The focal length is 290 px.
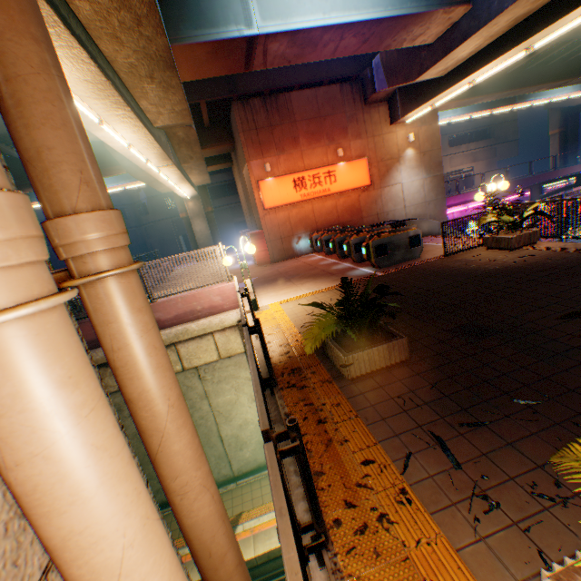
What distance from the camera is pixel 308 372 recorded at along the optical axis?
4906 millimetres

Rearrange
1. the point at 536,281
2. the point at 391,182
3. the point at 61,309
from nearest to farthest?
the point at 61,309, the point at 536,281, the point at 391,182

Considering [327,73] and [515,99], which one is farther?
[515,99]

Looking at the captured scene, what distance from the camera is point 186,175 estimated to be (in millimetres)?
19328

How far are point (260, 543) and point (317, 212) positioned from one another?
1526cm

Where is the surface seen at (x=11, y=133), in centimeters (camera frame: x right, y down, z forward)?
(-85, -48, 88)

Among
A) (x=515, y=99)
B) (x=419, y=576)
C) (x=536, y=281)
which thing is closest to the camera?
(x=419, y=576)

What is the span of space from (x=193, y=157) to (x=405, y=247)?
13424 millimetres

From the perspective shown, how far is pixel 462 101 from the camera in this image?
21875 millimetres

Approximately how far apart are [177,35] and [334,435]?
34.3ft

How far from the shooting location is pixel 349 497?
2.71 m

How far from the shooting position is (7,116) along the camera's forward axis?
860 millimetres

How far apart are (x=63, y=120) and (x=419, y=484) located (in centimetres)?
348

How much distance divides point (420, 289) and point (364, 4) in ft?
28.8

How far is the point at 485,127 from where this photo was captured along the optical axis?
150ft

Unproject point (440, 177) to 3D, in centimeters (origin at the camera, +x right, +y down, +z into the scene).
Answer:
(970, -729, 1875)

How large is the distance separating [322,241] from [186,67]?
9211 mm

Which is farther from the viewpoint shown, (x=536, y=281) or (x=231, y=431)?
(x=231, y=431)

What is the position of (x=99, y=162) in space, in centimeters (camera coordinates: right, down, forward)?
(-1157, -772, 1759)

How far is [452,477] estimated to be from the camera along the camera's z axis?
2.67 m

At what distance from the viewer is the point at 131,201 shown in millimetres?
39219

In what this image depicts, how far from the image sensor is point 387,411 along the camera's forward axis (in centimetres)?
365

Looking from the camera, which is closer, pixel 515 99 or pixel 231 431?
pixel 231 431
